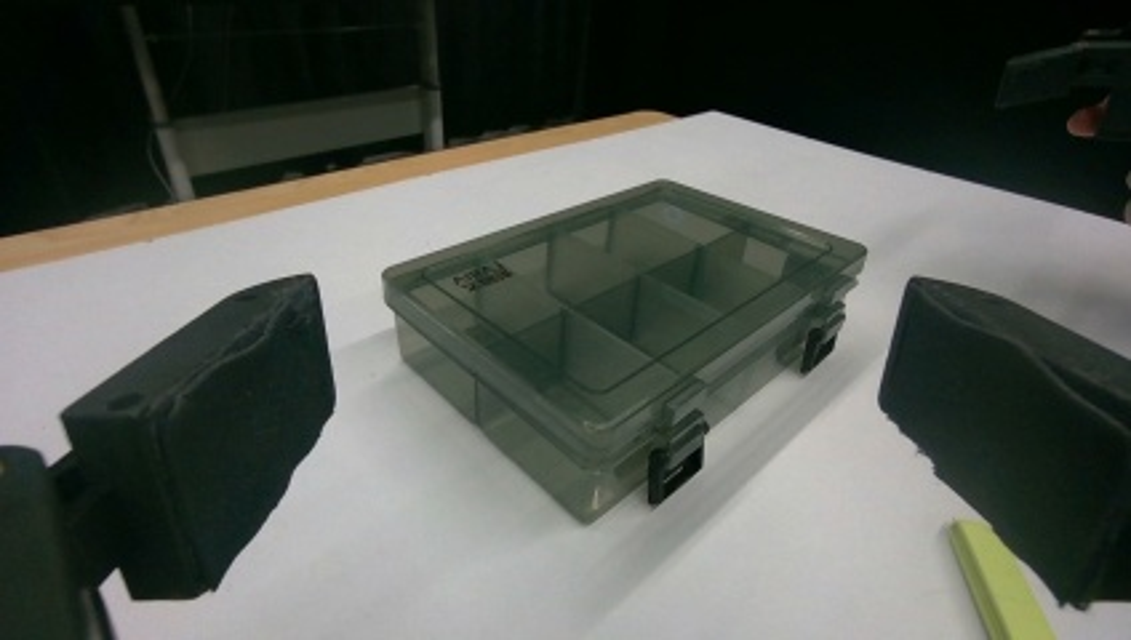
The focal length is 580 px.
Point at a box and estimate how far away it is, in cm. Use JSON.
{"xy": [516, 316], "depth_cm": 23.5}
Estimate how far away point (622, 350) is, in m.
0.22
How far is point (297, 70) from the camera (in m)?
1.58
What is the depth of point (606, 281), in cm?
28.8
